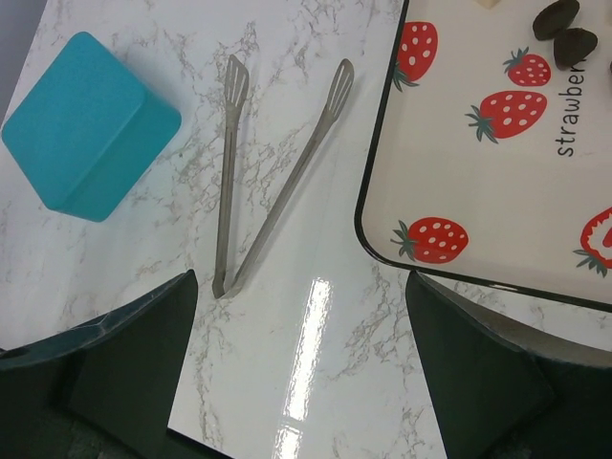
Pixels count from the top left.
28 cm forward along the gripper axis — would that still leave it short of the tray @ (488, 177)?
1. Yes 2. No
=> 2. No
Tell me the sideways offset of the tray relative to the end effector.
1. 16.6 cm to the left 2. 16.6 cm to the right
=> 2. 16.6 cm to the right
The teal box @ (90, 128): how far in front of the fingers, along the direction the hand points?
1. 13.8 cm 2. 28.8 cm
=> 2. 28.8 cm
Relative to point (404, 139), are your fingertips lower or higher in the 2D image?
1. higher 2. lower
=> 2. lower
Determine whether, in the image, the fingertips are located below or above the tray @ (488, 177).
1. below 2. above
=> 1. below
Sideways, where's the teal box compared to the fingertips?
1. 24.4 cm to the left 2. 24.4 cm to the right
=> 1. 24.4 cm to the left
